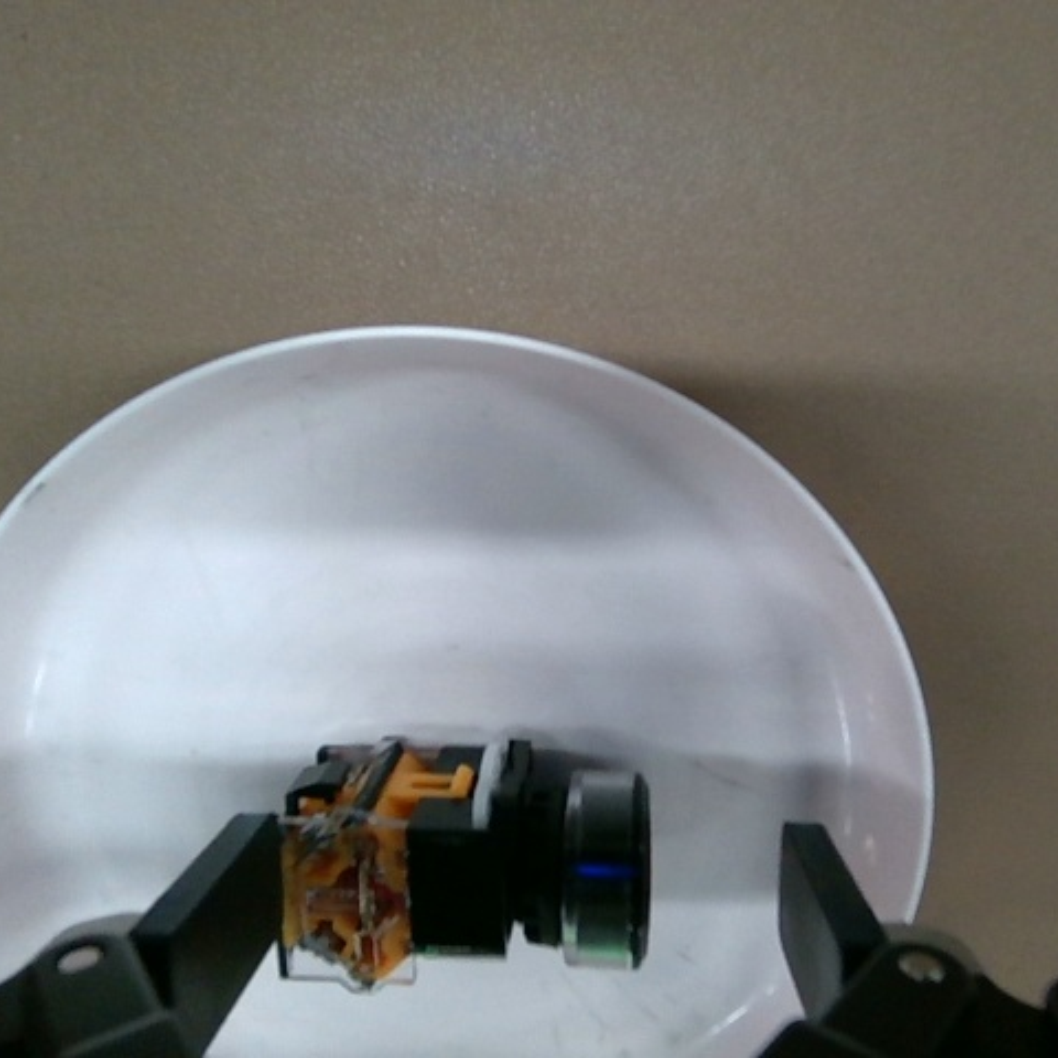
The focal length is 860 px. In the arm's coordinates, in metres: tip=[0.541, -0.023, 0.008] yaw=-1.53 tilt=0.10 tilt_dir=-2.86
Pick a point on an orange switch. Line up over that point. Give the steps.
Orange switch: pixel (461, 856)
Where the gripper would land: (537, 842)
Offset right in the picture ~ -0.012 m
Offset up in the picture ~ 0.008 m
Picture right, in the arm's axes = (cos(yaw), sin(yaw)) = (cos(-1.53), sin(-1.53)) = (0.041, -0.999)
Picture up, in the arm's axes = (-sin(yaw), cos(yaw)) = (0.999, 0.041)
Move = offset right * picture right + offset up * picture up = -0.012 * (0.041, -0.999) + 0.008 * (0.999, 0.041) = (0.008, 0.012) m
Target = tip + move = (0.541, -0.023) + (0.008, 0.012) = (0.549, -0.011) m
Length of the move = sqrt(0.008**2 + 0.012**2) = 0.014 m
Already lined up (within 0.02 m)? 0.014 < 0.02, so yes
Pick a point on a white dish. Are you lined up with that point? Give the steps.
White dish: pixel (415, 554)
Where the gripper would land: (537, 842)
Offset right in the picture ~ -0.022 m
Offset up in the picture ~ 0.055 m
Picture right, in the arm's axes = (cos(yaw), sin(yaw)) = (cos(-1.53), sin(-1.53)) = (0.041, -0.999)
Picture up, in the arm's axes = (-sin(yaw), cos(yaw)) = (0.999, 0.041)
Move = offset right * picture right + offset up * picture up = -0.022 * (0.041, -0.999) + 0.055 * (0.999, 0.041) = (0.054, 0.024) m
Target = tip + move = (0.541, -0.023) + (0.054, 0.024) = (0.595, 0.001) m
Length of the move = sqrt(0.054**2 + 0.024**2) = 0.059 m
Lined up (within 0.02 m)? 0.059 >= 0.02, so no
